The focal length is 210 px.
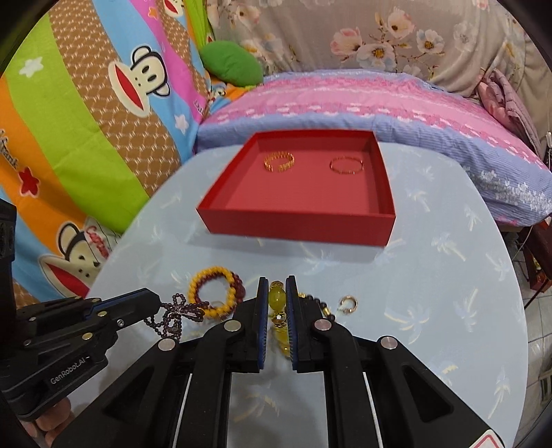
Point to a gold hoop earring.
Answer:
[348,304]

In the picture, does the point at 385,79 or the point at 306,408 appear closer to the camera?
the point at 306,408

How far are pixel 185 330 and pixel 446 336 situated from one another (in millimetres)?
280

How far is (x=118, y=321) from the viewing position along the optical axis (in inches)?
3.84

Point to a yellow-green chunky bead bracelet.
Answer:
(276, 298)

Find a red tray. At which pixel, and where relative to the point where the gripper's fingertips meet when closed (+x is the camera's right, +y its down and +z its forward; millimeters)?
(296,224), offset (20, -45, 108)

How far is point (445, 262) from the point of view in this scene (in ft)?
0.64

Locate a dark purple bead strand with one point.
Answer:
(179, 312)

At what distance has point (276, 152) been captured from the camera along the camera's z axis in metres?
0.43

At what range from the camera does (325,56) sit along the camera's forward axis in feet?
2.78

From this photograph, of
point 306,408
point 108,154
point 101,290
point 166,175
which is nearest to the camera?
point 306,408

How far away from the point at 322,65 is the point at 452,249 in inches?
46.34

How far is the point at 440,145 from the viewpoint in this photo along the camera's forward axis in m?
0.36

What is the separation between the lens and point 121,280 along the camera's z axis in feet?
0.88

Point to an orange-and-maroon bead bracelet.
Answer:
[214,287]

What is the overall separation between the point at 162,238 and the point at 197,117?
43.9 centimetres

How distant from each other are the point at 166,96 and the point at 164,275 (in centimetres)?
45.9

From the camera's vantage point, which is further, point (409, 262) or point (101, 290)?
point (101, 290)

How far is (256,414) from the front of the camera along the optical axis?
0.14 m

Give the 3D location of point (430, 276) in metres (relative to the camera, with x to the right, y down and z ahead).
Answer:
(0.173, 0.050, 0.192)

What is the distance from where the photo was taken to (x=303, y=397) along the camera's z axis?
0.474 ft

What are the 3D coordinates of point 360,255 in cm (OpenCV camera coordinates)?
(9.5, 2.7, 23.1)
